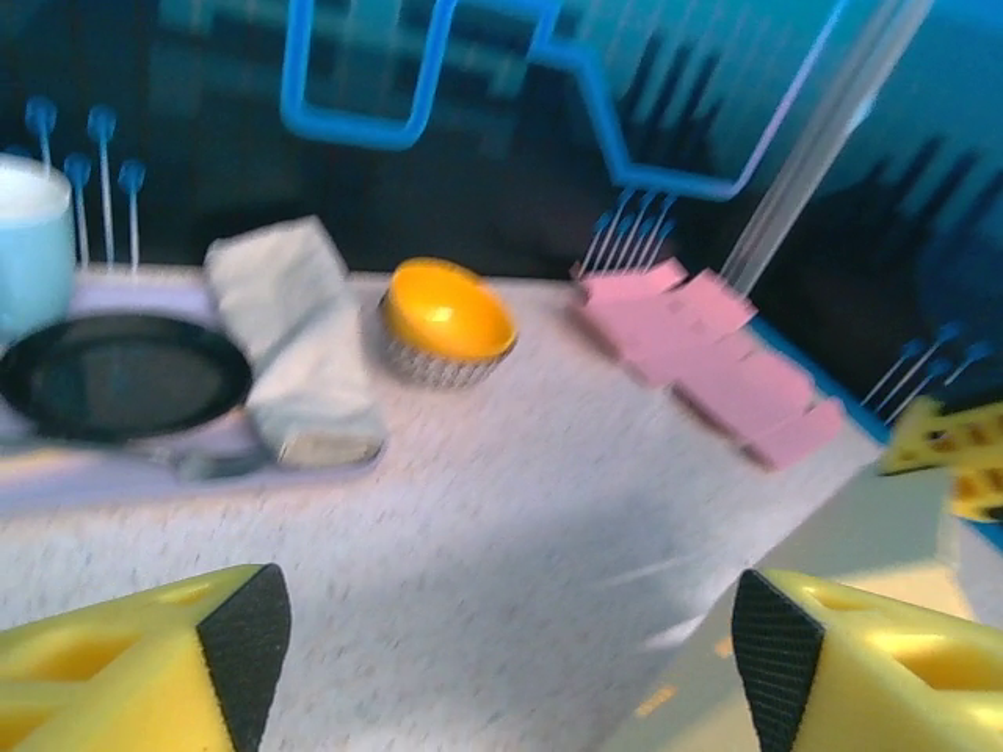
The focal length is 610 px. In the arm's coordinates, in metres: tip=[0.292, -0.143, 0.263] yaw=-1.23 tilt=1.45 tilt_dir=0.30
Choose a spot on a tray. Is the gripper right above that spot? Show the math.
Tray: pixel (54, 478)
Where the gripper would land: below the picture
Error right in the picture ≈ -0.202 m
Error up in the picture ≈ 0.196 m
Picture right, in the arm's axes = (cos(yaw), sin(yaw)) = (cos(-1.23), sin(-1.23)) = (0.334, -0.942)
Picture up, in the arm's axes = (-sin(yaw), cos(yaw)) = (0.942, 0.334)
Move = error right · picture right + error up · picture up = -0.202 · (0.334, -0.942) + 0.196 · (0.942, 0.334) = (0.117, 0.256) m
Goal = tip + move = (0.292, -0.143) + (0.117, 0.256) = (0.409, 0.113) m
Distance to move = √(0.117² + 0.256²) = 0.281 m
Lined up (within 0.02 m)? 0.281 ≥ 0.02, so no
